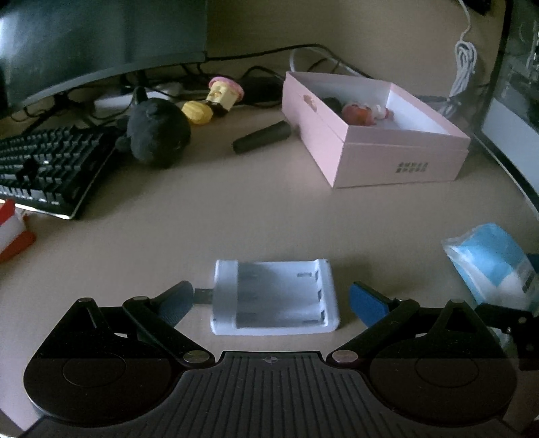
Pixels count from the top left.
length the white charger at (275, 298) please
(Unit: m) Return JSON.
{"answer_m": 0.072}
How far back from the lens is the black plush at (157, 133), in m? Return JSON.
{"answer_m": 0.216}
